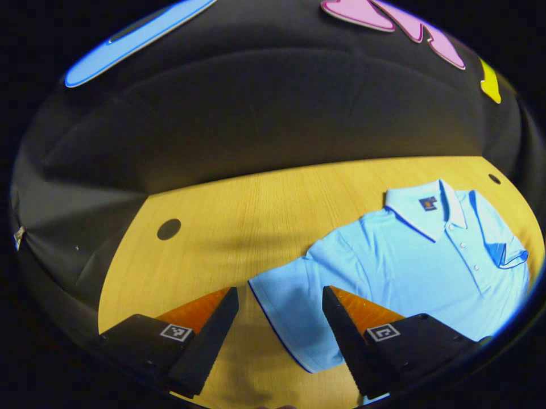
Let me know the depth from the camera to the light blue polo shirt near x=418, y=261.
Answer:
15.9 centimeters
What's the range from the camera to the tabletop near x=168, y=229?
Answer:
28.7 centimeters
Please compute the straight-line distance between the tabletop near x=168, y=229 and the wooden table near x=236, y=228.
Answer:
13.7 centimeters
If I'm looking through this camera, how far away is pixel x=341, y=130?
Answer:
26.1 centimeters
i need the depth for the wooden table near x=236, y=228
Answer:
26.7 centimeters
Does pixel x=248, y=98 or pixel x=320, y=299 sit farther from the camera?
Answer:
pixel x=248, y=98
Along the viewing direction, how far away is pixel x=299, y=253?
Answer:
21.6 centimeters
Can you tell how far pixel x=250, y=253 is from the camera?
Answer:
22.9 centimeters
